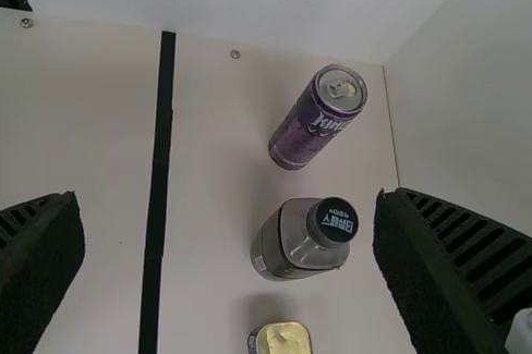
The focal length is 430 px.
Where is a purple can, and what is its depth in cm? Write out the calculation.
Location: (335, 96)
Edges: (298, 99), (334, 135)
Size in the image = √((334 - 298)² + (135 - 99)²) = 51 px
Real size ≈ 5.2 cm
Distance = focal length × real size / size in the image = 430 × 5.2 / 51 = 43.8 cm
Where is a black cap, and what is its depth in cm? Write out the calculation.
Location: (331, 218)
Edges: (307, 222), (358, 222)
Size in the image = 358 - 307 = 51 px
Real size ≈ 4.2 cm
Distance = focal length × real size / size in the image = 430 × 4.2 / 51 = 35.4 cm
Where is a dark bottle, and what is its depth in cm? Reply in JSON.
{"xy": [303, 240], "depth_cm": 36.0}
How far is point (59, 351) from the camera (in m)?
0.403
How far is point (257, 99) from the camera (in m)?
0.559
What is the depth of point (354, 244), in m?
0.525
